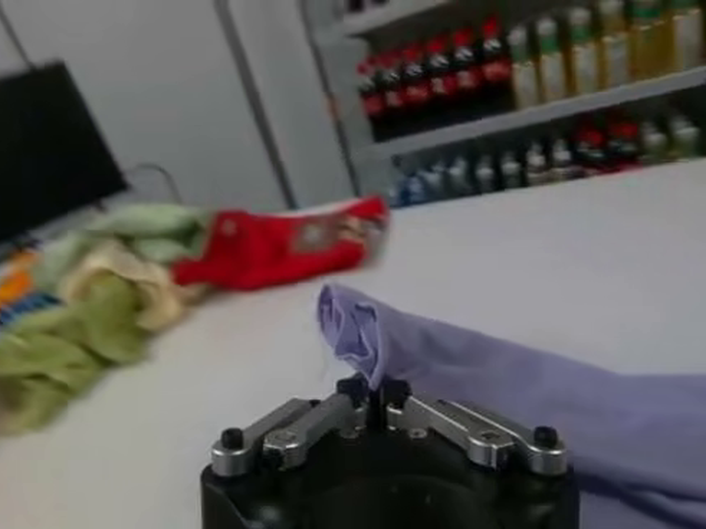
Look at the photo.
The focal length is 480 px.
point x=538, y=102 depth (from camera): 51.2 inches
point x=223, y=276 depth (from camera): 23.5 inches
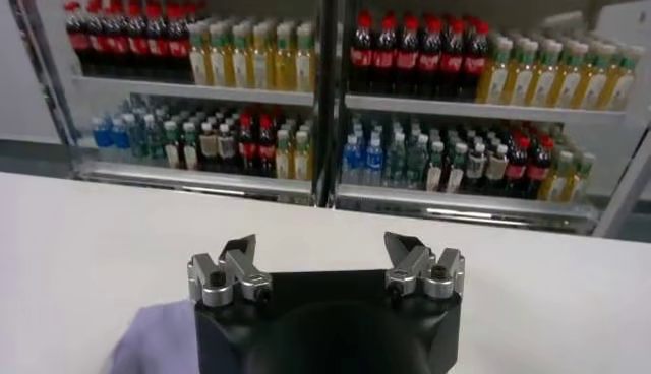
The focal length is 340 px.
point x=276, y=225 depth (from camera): 14.3 inches
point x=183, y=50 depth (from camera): 44.8 inches
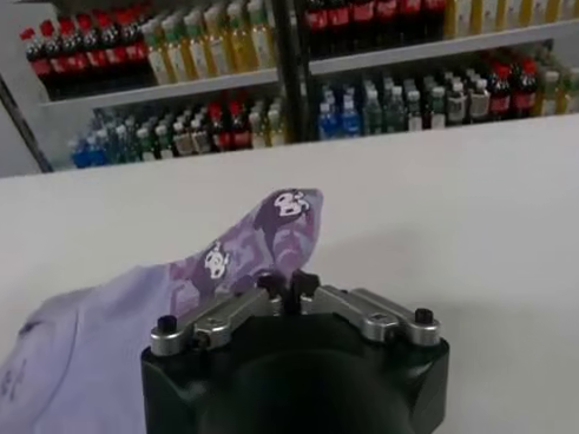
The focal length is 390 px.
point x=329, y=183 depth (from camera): 18.5 inches
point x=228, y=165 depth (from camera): 21.7 inches
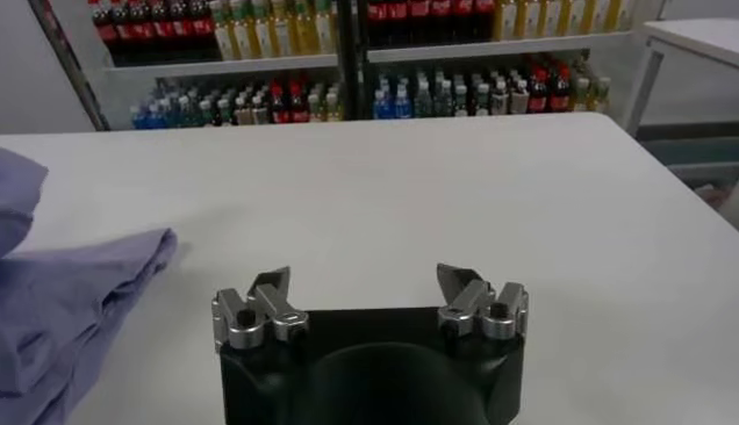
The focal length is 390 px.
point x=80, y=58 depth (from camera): 54.3 inches
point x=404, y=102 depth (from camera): 56.8 inches
